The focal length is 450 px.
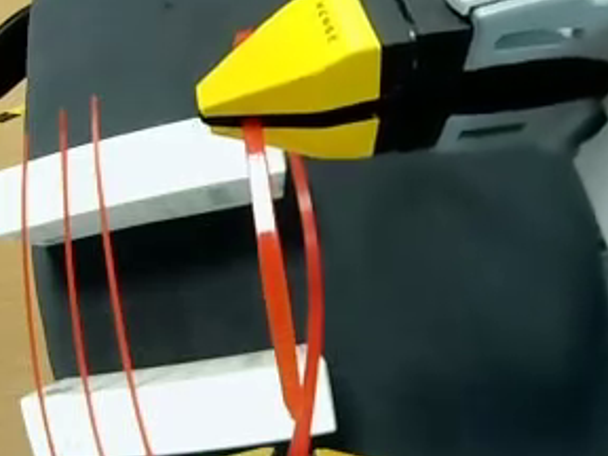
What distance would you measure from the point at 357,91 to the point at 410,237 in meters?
0.390

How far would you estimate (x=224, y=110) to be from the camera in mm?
111

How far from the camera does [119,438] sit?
326 millimetres

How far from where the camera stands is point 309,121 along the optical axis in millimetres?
118

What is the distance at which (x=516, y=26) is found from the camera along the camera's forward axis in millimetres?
88

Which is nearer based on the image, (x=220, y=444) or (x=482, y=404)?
(x=220, y=444)

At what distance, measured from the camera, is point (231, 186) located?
38.1cm

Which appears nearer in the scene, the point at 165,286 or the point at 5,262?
the point at 165,286

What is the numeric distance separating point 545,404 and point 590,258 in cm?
19.4

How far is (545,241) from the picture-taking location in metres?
0.490

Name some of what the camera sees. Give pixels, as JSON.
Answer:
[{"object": "thin red tape", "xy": [281, 269]}]

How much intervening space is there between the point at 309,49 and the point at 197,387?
1.005 feet

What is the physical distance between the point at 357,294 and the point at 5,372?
128.1 centimetres

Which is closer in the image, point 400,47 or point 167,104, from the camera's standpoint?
point 400,47

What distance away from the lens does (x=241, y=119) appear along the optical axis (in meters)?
0.116

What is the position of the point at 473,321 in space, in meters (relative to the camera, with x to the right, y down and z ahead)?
(0.192, 0.104, 0.471)

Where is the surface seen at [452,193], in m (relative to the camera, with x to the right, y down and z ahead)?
(0.169, -0.041, 0.490)

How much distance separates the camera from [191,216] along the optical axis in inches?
18.39
